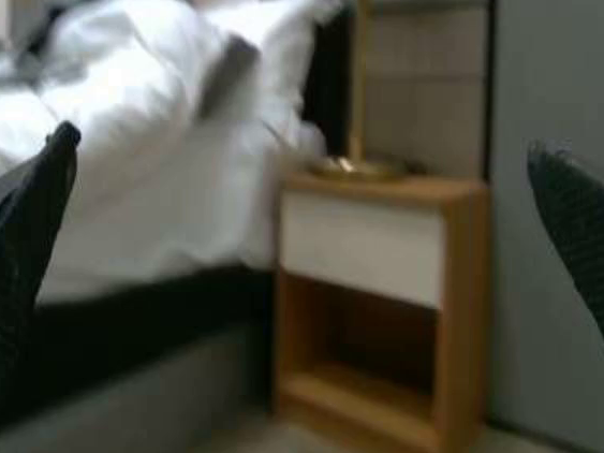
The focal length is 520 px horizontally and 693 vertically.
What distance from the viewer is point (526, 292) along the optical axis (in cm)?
121.0

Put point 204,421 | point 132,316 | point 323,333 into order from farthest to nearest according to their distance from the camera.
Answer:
1. point 323,333
2. point 204,421
3. point 132,316

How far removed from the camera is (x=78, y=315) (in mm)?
813

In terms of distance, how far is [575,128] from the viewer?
112.2cm

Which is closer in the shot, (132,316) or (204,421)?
(132,316)

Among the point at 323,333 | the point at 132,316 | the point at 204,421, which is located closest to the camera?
the point at 132,316

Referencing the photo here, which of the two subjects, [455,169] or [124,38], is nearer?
[124,38]

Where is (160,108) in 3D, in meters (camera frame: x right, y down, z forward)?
(-0.240, -0.147, 0.855)

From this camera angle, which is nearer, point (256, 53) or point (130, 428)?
point (130, 428)

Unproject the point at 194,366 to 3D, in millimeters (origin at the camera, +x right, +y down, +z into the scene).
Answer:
(-222, 214, 1073)

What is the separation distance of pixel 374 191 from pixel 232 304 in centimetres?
36.0

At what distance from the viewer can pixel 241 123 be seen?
111.0 centimetres

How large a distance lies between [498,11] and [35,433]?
109.2cm

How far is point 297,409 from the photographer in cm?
121.5

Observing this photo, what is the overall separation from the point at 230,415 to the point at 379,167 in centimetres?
53.9

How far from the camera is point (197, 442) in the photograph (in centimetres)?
112.9

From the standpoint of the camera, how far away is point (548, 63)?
3.719ft

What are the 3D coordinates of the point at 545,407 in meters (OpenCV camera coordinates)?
(0.533, 0.297, 1.220)

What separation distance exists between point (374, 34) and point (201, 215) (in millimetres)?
602

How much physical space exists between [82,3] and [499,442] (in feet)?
3.751

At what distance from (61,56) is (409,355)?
0.945 m

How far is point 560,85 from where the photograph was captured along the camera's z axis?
1126mm

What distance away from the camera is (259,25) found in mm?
1270
